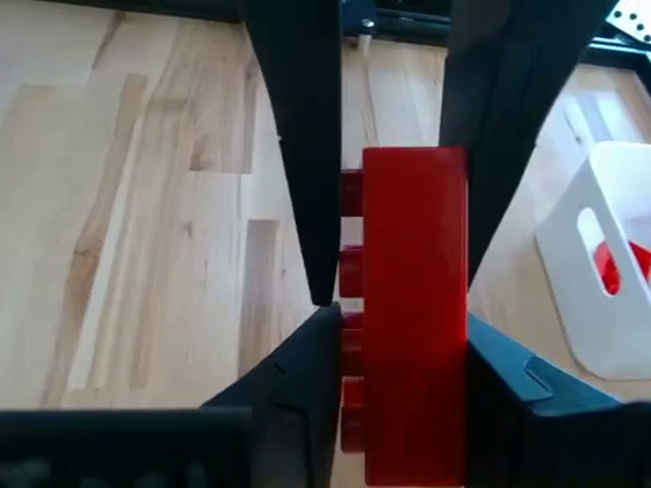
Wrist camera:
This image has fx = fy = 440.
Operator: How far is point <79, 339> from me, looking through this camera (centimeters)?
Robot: The camera is 25 centimeters from point <79, 339>.
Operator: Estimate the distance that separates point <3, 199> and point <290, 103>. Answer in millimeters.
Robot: I get 287 millimeters.
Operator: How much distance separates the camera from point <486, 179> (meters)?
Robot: About 0.09 meters.
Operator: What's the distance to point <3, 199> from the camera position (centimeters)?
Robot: About 29 centimeters.
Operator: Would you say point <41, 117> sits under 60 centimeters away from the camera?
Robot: Yes.
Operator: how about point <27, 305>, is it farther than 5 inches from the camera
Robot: Yes.
